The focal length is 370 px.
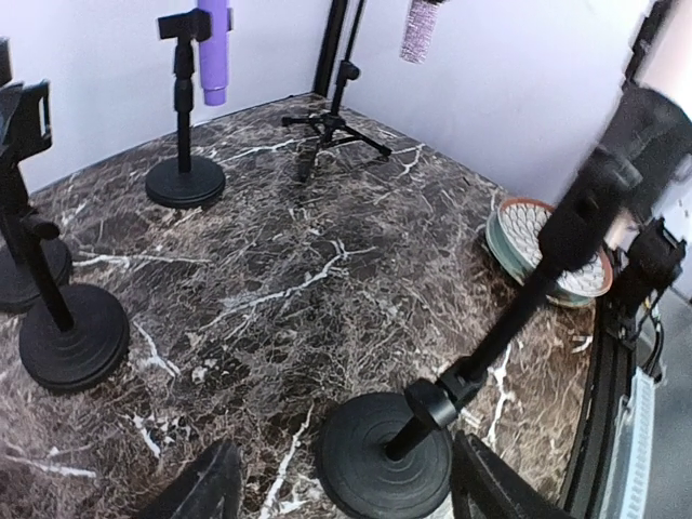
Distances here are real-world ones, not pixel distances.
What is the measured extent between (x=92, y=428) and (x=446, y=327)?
0.35m

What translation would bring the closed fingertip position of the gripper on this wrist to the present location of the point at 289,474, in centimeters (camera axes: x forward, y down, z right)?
(15.2, 10.5, -3.8)

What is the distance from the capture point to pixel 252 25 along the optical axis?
581mm

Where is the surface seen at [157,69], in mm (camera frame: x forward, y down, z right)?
(485, -301, -284)

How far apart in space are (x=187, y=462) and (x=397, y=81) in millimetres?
796

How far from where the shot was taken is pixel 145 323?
30.6cm

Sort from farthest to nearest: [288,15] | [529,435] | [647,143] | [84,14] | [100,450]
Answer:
[288,15] > [84,14] > [529,435] > [100,450] > [647,143]

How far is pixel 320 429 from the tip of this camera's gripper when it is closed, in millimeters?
201

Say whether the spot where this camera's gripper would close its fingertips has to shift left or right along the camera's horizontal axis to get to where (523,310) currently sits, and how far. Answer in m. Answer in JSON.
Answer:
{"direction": "right", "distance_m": 0.070}

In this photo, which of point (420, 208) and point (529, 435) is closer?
point (529, 435)

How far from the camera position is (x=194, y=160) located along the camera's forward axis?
0.48 m

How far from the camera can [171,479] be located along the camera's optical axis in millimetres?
219

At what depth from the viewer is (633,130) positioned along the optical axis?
0.10 m

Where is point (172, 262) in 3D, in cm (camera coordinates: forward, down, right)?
(36.5, 0.1, -17.4)

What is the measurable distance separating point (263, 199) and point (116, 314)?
0.799ft

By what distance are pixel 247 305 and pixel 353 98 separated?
0.67 metres

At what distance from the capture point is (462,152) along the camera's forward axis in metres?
0.75

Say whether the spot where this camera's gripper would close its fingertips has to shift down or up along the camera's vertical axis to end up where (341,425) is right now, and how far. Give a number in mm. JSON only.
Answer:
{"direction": "down", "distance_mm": 74}

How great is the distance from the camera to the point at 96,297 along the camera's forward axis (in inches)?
11.59

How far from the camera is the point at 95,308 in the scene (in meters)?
0.28

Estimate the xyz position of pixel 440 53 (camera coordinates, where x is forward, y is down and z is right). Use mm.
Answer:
(665, -428, 213)

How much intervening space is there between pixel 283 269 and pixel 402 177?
0.955ft

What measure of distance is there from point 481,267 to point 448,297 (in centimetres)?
9.0

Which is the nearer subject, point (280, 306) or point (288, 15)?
point (280, 306)

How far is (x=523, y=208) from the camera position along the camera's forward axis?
538mm

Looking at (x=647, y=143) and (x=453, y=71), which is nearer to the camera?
(x=647, y=143)

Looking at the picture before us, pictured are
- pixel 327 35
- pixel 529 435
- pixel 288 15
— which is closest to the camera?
pixel 529 435
